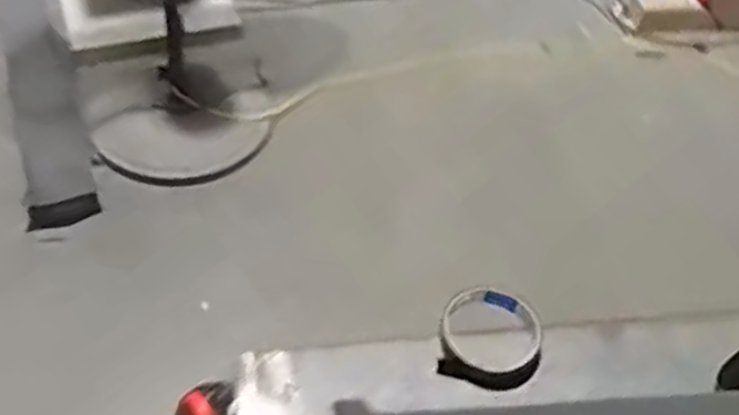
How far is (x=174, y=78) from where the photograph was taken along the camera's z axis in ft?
6.09

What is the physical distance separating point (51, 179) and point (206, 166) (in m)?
0.33

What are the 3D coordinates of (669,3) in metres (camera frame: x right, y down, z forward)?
(0.850, -0.576, 2.376)

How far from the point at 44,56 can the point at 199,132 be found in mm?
450

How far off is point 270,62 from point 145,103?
42.0 centimetres

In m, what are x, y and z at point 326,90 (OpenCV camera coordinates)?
(-0.106, -0.291, 2.073)

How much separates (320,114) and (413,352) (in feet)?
4.54

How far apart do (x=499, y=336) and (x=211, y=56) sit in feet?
5.37

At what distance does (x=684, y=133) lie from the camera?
2.11 meters

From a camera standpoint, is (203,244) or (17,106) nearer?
(203,244)

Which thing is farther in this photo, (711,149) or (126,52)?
(711,149)

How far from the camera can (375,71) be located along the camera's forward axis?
2.08m

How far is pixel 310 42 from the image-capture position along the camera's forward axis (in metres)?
2.16

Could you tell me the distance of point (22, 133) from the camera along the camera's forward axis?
6.005ft

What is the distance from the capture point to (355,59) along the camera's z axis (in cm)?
210.3

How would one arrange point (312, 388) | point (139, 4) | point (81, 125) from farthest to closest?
point (139, 4), point (81, 125), point (312, 388)

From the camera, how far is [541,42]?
2.21 m

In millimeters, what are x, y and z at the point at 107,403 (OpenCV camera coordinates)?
(-482, 361, 1546)

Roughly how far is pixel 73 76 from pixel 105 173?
11.76 inches

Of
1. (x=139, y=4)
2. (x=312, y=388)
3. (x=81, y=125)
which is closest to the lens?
(x=312, y=388)

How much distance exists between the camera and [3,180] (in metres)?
1.81

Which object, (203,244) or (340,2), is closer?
(203,244)

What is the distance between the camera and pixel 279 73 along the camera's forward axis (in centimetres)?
214.7
